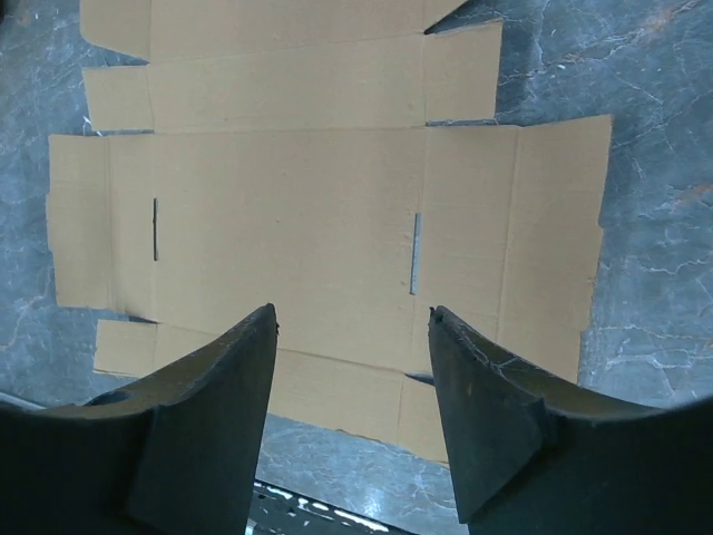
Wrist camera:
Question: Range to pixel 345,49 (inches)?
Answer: 12.4 inches.

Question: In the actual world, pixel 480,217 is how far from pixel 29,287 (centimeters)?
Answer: 51.6 centimeters.

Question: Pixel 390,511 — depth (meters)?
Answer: 0.349 meters.

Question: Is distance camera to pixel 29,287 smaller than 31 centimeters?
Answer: No.

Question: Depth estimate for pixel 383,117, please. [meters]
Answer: 0.312 meters.

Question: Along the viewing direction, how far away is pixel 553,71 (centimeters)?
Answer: 26.8 centimeters.

